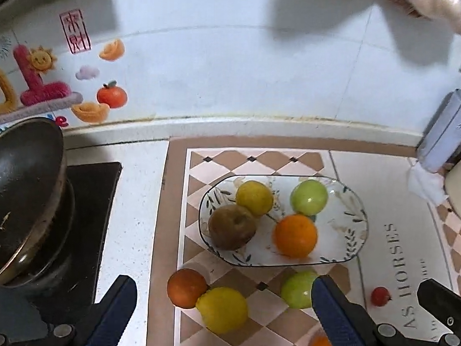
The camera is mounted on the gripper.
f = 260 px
Is the green apple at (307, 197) farther from the left or right edge of the photo? left
If this image were displayed mirrored, would the green apple show up on the left or right half? left
A vertical partition drawn in the image halfway between the reddish orange at (296, 235) and the lemon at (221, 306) splits the picture in two. Which part holds the reddish orange at (296, 235): left or right? right
Suppose the image is a map with north at the top. Is the reddish orange at (296, 235) north of the lemon? yes
